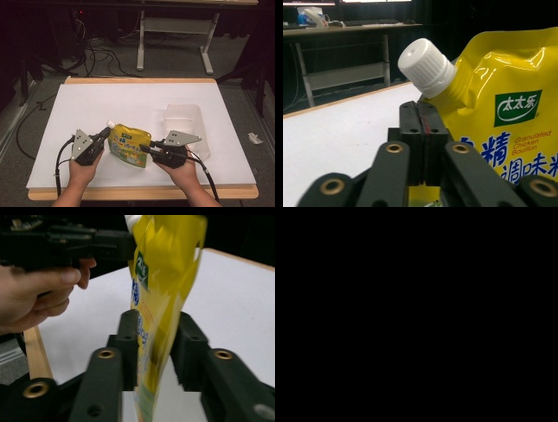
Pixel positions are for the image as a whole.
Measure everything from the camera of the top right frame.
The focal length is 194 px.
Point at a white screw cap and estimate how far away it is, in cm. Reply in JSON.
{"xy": [425, 67], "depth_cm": 10.4}
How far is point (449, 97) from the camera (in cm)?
11.9
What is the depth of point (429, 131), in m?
0.082
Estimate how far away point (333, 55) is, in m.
1.659
